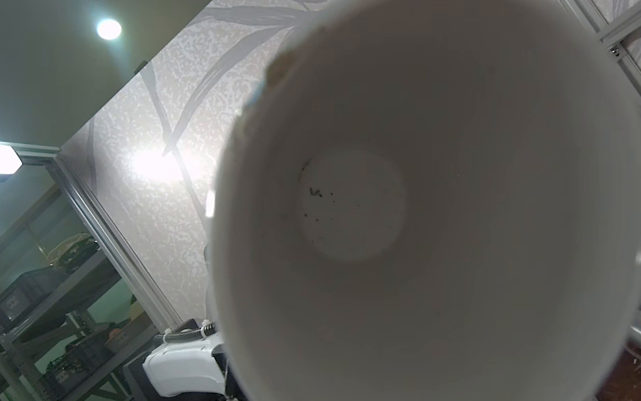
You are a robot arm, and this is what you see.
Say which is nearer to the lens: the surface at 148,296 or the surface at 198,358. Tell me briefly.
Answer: Should be the surface at 198,358.
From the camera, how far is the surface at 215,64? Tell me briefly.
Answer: 0.772 metres or so.
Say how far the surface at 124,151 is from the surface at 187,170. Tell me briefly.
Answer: Around 0.150 metres.
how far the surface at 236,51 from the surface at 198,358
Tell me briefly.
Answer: 0.591 metres or so.
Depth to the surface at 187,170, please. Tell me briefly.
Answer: Maybe 0.804 metres.
